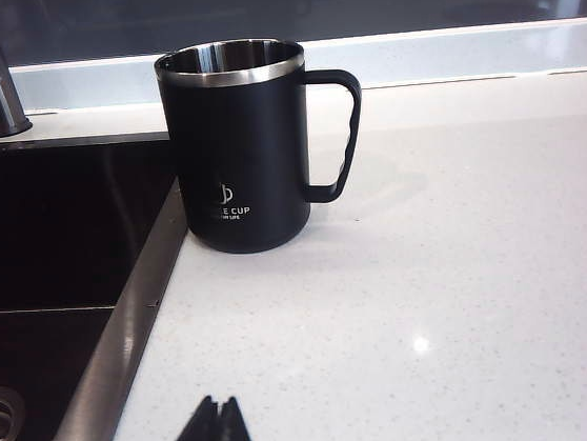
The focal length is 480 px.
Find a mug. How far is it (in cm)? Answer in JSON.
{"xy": [231, 95], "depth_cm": 24.0}
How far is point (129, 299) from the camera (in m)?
0.265
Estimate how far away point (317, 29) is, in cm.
55.3
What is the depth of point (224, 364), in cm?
22.2
